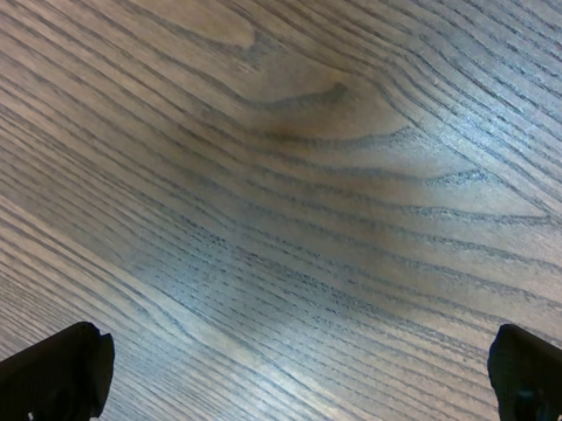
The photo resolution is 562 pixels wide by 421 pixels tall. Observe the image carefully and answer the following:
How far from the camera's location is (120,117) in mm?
156

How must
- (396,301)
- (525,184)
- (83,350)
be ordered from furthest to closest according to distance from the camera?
(396,301), (525,184), (83,350)

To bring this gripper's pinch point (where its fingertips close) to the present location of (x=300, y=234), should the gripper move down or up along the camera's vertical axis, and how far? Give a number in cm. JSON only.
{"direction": "up", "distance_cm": 2.4}

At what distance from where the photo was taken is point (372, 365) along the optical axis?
0.563 ft

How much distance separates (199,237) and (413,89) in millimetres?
105

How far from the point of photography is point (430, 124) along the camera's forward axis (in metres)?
0.14

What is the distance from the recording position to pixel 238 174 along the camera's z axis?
0.510ft

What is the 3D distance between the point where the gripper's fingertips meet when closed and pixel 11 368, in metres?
0.06

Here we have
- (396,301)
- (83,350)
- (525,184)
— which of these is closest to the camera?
(83,350)

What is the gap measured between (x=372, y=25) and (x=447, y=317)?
0.395ft

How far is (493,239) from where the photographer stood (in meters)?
0.15

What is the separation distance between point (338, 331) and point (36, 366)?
0.406 ft

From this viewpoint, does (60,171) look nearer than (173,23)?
No

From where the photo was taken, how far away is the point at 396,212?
0.15 m

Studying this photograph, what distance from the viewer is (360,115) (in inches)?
5.57

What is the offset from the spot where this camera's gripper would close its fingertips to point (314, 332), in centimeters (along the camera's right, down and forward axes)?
(1.5, 2.1, 7.6)

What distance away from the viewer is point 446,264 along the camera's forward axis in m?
0.15

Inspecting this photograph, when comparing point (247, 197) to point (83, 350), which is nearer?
point (83, 350)

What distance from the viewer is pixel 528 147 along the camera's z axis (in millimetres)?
136

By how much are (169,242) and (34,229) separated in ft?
0.22

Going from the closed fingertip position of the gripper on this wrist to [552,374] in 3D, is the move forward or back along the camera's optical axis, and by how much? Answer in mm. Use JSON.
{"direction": "back", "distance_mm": 24}

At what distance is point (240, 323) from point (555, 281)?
0.437 ft

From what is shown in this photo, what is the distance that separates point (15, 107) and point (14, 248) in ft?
0.22

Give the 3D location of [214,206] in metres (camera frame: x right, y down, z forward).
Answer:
(-0.028, -0.002, 0.161)

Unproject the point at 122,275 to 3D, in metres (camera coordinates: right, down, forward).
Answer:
(-0.074, 0.030, 0.178)

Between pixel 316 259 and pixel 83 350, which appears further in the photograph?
pixel 316 259

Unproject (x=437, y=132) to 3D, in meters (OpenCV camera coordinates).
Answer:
(0.058, -0.029, 0.139)
